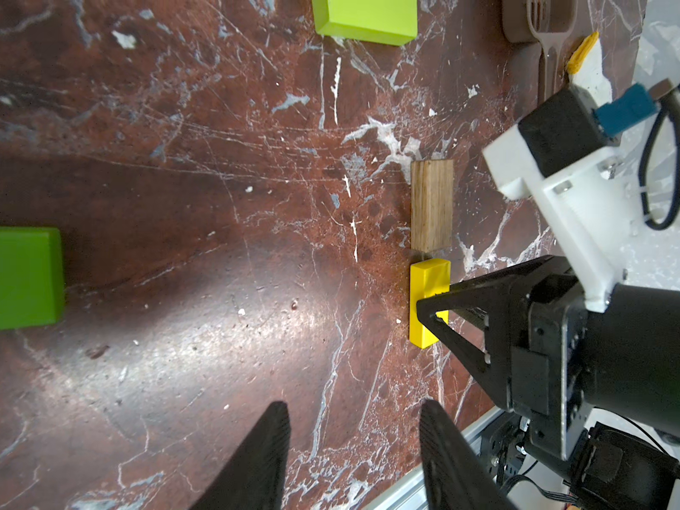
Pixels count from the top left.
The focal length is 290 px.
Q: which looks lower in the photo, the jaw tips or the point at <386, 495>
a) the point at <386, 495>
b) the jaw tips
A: a
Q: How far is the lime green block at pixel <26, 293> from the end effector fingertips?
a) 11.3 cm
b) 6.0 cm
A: a
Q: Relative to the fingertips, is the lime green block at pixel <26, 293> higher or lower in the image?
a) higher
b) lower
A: a
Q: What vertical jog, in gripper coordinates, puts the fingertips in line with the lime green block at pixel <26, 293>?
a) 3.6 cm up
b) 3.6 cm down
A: a
